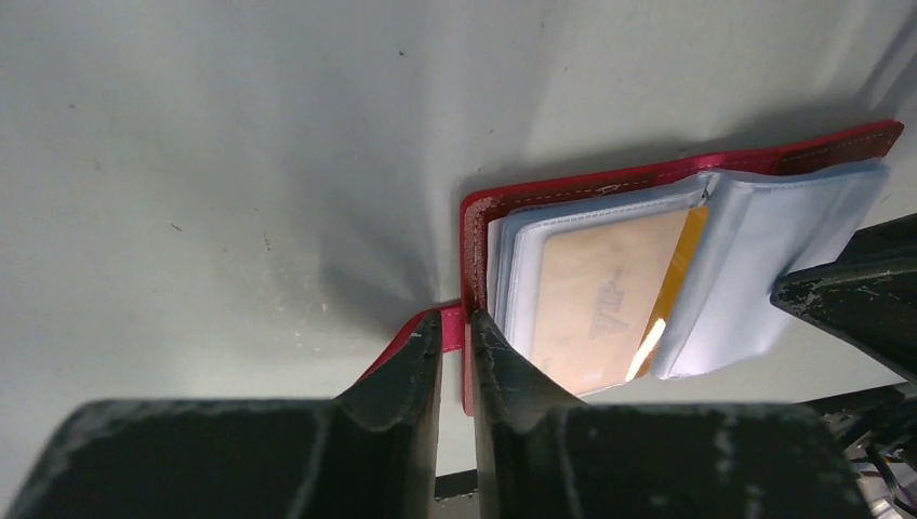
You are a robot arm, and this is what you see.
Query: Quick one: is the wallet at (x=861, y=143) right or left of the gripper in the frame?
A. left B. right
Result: B.
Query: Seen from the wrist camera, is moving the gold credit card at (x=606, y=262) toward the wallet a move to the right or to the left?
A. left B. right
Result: B.
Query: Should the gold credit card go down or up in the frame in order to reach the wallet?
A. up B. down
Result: A.
